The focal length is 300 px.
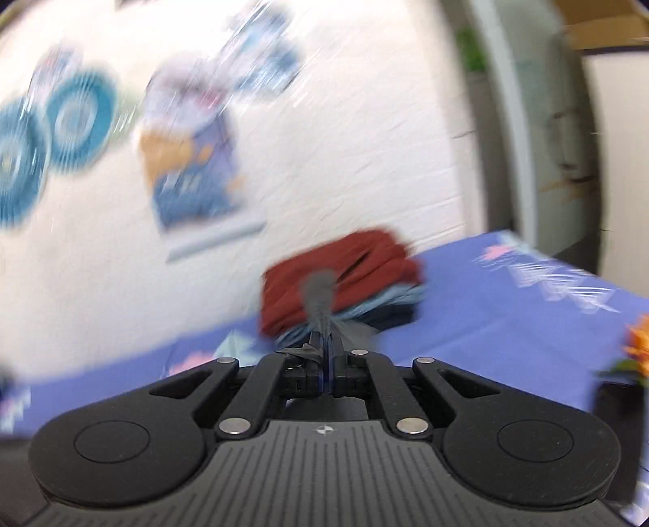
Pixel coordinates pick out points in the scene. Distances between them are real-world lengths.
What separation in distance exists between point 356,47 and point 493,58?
0.386 m

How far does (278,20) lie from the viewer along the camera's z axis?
1.525 feet

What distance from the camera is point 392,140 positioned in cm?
60.3

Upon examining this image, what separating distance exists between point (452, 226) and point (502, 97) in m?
0.397

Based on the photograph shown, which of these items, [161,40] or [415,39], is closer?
[161,40]

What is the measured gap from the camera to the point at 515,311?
1.200 feet

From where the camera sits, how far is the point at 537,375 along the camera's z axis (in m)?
0.254

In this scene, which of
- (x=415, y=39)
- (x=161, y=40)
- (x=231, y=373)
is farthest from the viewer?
(x=415, y=39)

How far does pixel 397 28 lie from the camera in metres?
0.530

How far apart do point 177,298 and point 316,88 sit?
51.3 cm

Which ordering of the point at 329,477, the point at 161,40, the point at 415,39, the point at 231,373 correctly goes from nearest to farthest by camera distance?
the point at 329,477, the point at 231,373, the point at 161,40, the point at 415,39

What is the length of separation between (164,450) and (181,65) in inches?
24.95

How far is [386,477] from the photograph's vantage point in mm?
41

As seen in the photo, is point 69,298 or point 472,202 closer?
point 69,298

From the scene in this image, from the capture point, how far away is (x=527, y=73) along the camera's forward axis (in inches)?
23.90

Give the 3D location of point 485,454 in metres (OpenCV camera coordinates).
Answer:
(0.030, 0.036, 0.043)

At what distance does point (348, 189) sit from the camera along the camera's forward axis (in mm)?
607

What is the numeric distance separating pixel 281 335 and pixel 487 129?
28.40 inches

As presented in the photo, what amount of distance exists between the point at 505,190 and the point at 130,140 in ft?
3.050

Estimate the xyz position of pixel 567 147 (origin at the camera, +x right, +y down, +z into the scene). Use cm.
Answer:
(83.7, -40.0, 72.8)

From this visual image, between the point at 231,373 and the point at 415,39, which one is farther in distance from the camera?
the point at 415,39

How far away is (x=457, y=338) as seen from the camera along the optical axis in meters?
0.360

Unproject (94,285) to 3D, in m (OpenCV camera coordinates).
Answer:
(-0.496, 0.049, 0.506)
